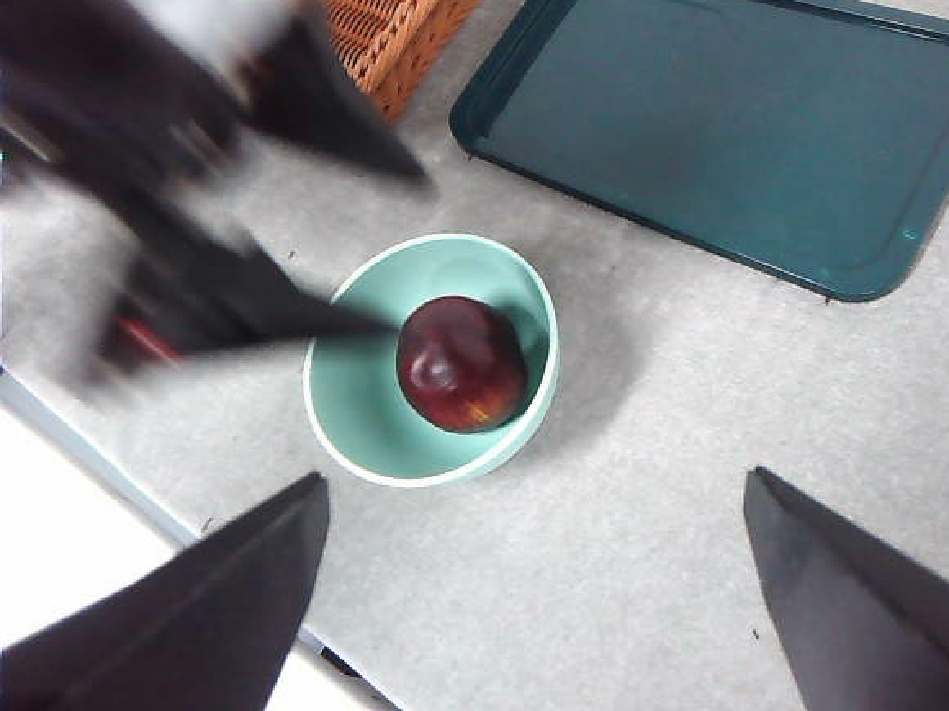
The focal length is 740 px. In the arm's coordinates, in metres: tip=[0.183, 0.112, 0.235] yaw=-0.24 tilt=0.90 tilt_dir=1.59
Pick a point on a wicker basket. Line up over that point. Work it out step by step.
Wicker basket: pixel (401, 10)
Where the gripper would land: (696, 625)
Gap right in the image ≈ -0.122 m
Gap up in the image ≈ 0.310 m
Image right, in the arm's axes = (cos(yaw), sin(yaw)) = (cos(-0.24), sin(-0.24)) = (0.971, -0.238)
Image up, in the arm's axes = (-sin(yaw), cos(yaw)) = (0.238, 0.971)
Move = gap right × image right + gap up × image up = -0.122 × (0.971, -0.238) + 0.310 × (0.238, 0.971) = (-0.045, 0.330) m
Goal = tip + move = (0.183, 0.112) + (-0.045, 0.330) = (0.138, 0.442) m
Distance to move = √((-0.045)² + 0.330²) = 0.333 m
Already lined up (within 0.02 m)? 0.333 ≥ 0.02, so no
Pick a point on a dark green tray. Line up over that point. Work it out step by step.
Dark green tray: pixel (737, 108)
Where the gripper would land: (696, 625)
Gap right in the image ≈ 0.047 m
Gap up in the image ≈ 0.253 m
Image right, in the arm's axes = (cos(yaw), sin(yaw)) = (cos(-0.24), sin(-0.24)) = (0.971, -0.238)
Image up, in the arm's axes = (-sin(yaw), cos(yaw)) = (0.238, 0.971)
Move = gap right × image right + gap up × image up = 0.047 × (0.971, -0.238) + 0.253 × (0.238, 0.971) = (0.106, 0.234) m
Goal = tip + move = (0.183, 0.112) + (0.106, 0.234) = (0.289, 0.346) m
Distance to move = √(0.106² + 0.234²) = 0.257 m
Already lined up (within 0.02 m)? 0.257 ≥ 0.02, so no
